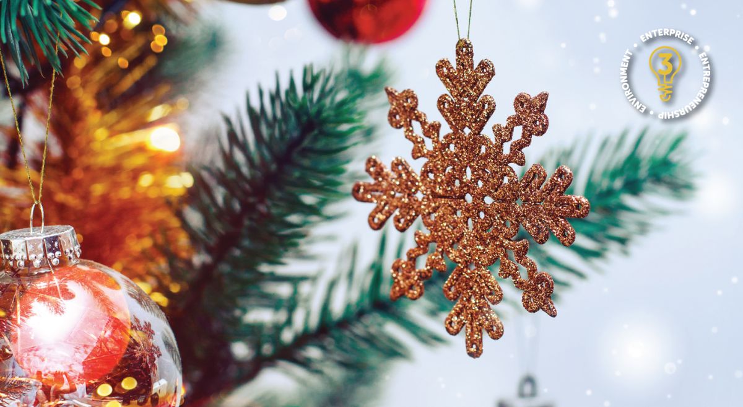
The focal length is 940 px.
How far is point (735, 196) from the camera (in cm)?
43.1
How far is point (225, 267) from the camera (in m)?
0.311
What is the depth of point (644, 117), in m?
0.427
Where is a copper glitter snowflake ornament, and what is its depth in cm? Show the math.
Location: (471, 200)
Edges: (460, 39), (493, 338)
Size in pixels = √((493 - 460)² + (338 - 39)²) = 301 px
True size ≈ 9.4 cm
Depth = focal length · true size / size in pixels = 940 · 9.4 / 301 = 29.4 cm
